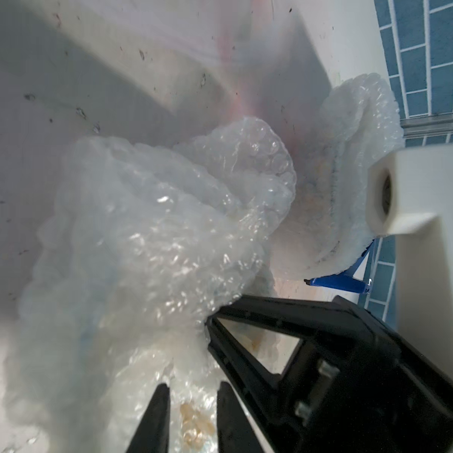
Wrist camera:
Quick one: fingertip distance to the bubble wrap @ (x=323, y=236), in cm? 17.3 cm
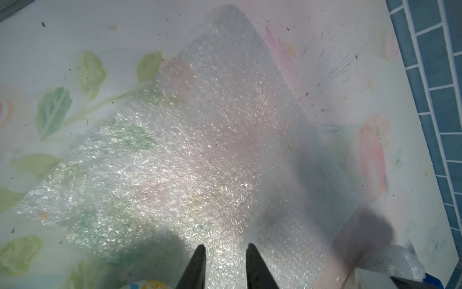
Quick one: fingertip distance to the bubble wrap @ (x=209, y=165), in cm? 12.1 cm
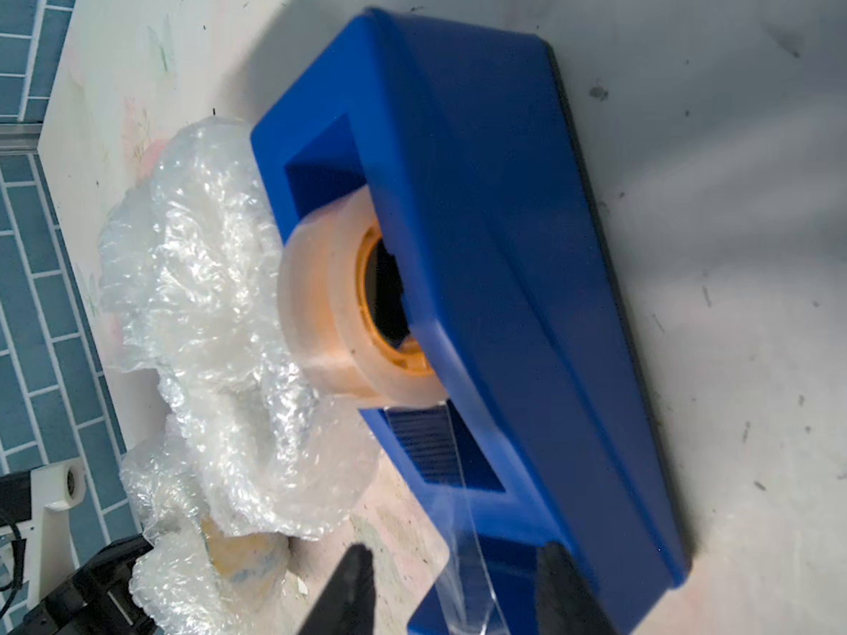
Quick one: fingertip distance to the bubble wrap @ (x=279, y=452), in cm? 9.4 cm
